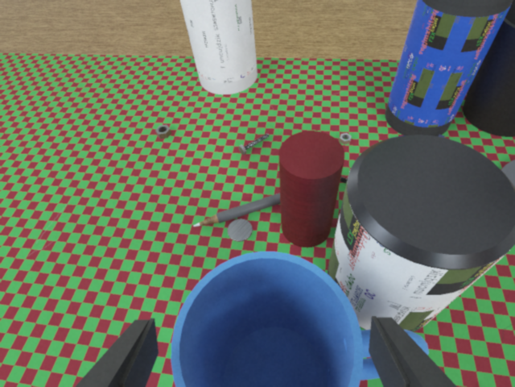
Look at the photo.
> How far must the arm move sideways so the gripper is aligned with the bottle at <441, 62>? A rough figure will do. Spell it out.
Fourteen centimetres to the right
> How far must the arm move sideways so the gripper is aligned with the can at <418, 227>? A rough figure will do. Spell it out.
Six centimetres to the right
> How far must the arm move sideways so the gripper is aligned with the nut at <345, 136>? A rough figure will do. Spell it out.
Eight centimetres to the right
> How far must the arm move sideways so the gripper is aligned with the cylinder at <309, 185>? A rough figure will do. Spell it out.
Three centimetres to the right
